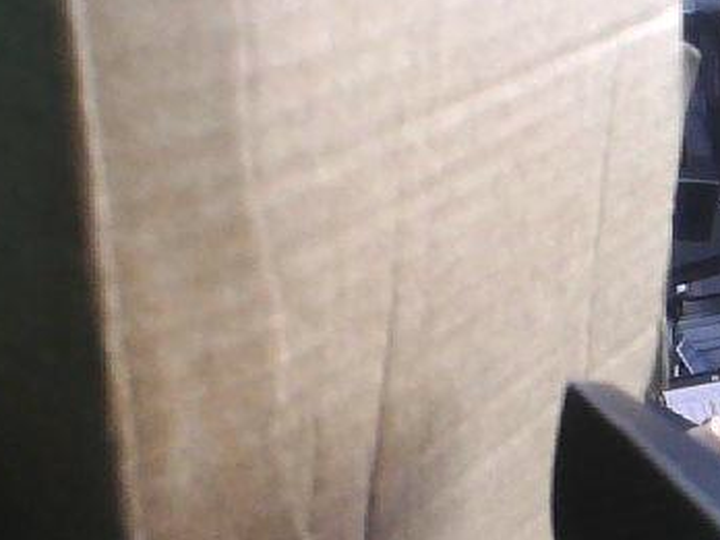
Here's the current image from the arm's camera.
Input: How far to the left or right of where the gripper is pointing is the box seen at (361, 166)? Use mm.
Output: Right by 13 mm
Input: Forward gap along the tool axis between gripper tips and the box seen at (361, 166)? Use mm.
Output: 6 mm
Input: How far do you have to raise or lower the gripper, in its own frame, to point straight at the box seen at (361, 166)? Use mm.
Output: Up by 35 mm
